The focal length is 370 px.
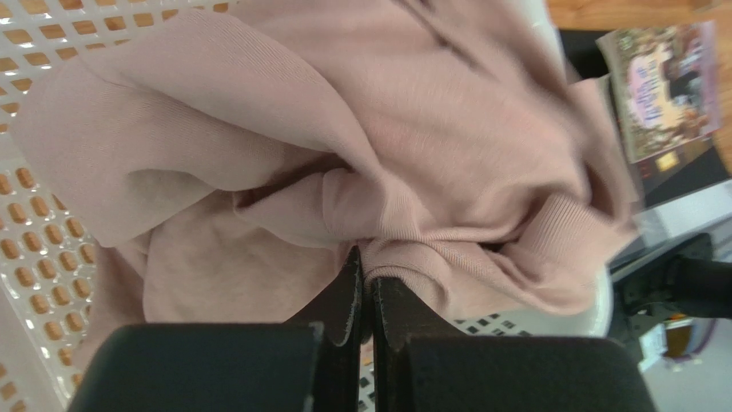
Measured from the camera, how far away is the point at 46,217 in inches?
7.64

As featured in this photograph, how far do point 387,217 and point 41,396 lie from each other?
0.211m

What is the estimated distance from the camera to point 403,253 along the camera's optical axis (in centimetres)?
12.8

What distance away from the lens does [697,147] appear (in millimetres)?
432

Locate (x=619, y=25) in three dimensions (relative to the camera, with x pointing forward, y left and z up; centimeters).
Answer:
(41.2, -27.9, 20.7)

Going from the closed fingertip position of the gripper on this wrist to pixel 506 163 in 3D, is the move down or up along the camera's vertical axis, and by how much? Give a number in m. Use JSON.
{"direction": "up", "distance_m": 0.038}

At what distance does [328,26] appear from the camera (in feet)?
0.535

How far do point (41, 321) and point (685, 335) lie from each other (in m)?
0.653

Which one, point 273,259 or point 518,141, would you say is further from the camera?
point 273,259

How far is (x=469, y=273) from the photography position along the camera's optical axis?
14.8cm

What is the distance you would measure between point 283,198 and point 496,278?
93 mm

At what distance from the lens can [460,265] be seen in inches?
5.69

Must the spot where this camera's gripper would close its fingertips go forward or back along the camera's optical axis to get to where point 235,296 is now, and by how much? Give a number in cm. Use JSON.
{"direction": "forward", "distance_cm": 4.6}

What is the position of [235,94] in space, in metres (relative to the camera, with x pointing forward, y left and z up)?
(0.128, 0.047, 0.040)

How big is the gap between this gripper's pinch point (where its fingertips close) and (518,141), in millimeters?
78

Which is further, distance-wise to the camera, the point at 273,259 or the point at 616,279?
the point at 616,279

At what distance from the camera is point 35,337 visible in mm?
192

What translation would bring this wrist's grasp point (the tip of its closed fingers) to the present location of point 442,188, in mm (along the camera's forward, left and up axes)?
(3, -30, 28)

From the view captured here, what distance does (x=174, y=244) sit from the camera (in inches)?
7.37

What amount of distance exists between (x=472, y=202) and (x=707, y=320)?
1.848 feet

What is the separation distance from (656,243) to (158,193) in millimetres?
450

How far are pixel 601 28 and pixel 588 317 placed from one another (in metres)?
0.330

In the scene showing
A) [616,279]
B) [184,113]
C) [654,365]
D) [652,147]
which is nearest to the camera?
[184,113]

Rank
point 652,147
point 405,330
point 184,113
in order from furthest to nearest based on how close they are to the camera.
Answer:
point 652,147 > point 184,113 > point 405,330

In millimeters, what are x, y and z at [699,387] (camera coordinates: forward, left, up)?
(487, -435, -234)

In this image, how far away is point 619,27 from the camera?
0.411 m

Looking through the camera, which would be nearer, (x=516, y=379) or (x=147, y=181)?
(x=516, y=379)
